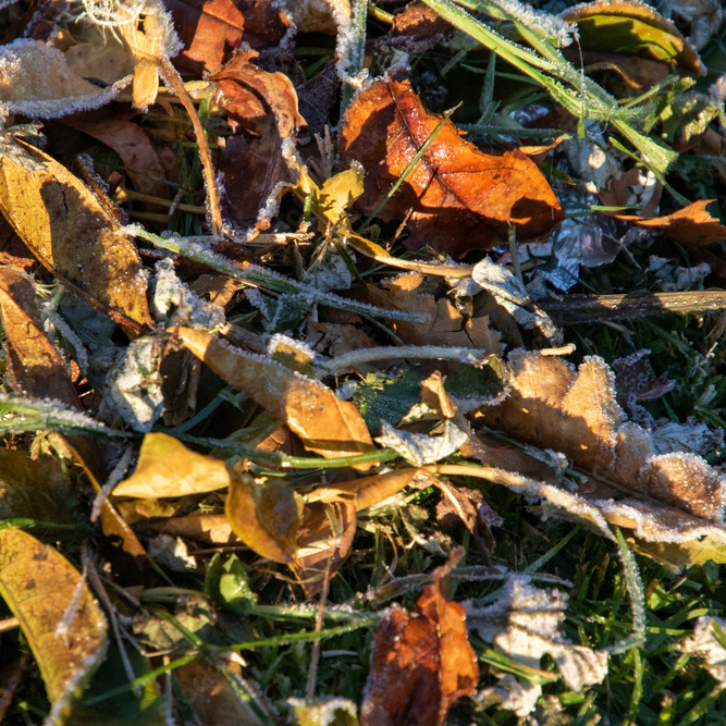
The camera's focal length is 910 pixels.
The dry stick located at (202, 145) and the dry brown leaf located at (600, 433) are 14.5 centimeters apart.
